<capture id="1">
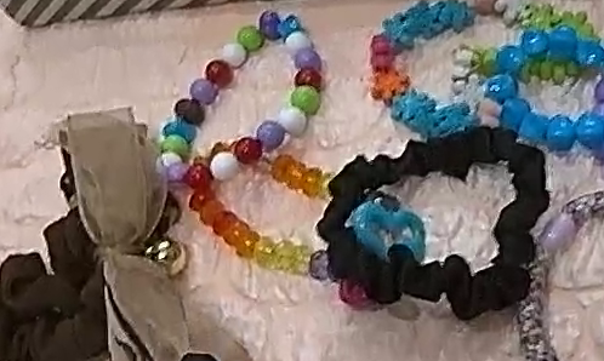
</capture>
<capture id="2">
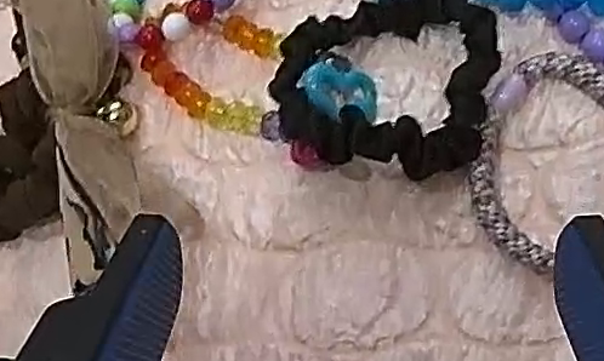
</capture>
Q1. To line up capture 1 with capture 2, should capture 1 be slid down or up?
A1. up

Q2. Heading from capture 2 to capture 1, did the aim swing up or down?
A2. up

